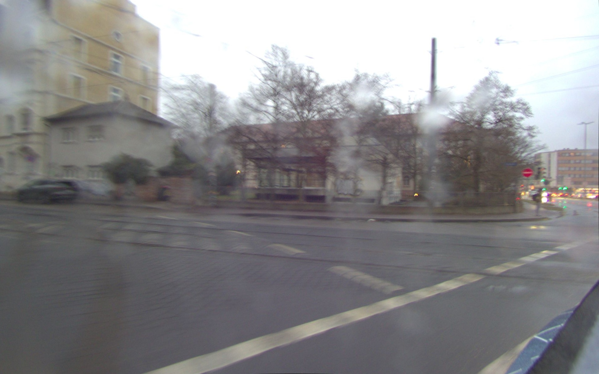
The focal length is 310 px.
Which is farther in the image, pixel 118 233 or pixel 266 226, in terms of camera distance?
pixel 266 226

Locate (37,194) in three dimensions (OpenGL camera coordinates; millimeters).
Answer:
(-17240, -679, -20732)

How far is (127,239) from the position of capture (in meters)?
8.06

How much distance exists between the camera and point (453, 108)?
825 inches

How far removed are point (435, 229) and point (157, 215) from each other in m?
11.8

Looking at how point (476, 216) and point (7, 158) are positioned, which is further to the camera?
point (7, 158)

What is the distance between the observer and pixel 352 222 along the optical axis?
44.4 ft

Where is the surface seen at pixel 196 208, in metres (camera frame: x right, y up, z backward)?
(-5.99, -1.45, -18.82)

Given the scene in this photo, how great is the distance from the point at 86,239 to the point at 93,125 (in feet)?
68.5

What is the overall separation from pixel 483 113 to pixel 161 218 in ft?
71.5

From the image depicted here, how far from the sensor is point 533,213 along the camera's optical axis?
69.1 ft

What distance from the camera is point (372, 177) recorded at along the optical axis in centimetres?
2679

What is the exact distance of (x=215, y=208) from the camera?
18.9 m

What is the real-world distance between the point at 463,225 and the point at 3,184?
3944cm

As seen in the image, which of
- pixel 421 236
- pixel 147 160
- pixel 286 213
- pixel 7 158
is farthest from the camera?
pixel 7 158

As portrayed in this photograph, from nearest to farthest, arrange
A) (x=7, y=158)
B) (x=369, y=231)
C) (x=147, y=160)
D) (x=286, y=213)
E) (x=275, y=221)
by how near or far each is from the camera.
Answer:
1. (x=369, y=231)
2. (x=275, y=221)
3. (x=286, y=213)
4. (x=147, y=160)
5. (x=7, y=158)

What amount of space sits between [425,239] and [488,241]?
1.77 metres

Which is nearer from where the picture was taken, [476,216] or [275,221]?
[275,221]

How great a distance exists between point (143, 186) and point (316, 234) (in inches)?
682

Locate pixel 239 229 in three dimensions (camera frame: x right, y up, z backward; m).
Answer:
(-1.89, -1.48, -10.37)

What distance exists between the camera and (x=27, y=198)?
21277mm

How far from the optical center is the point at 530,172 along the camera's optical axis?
2121 centimetres

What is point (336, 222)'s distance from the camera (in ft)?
42.7
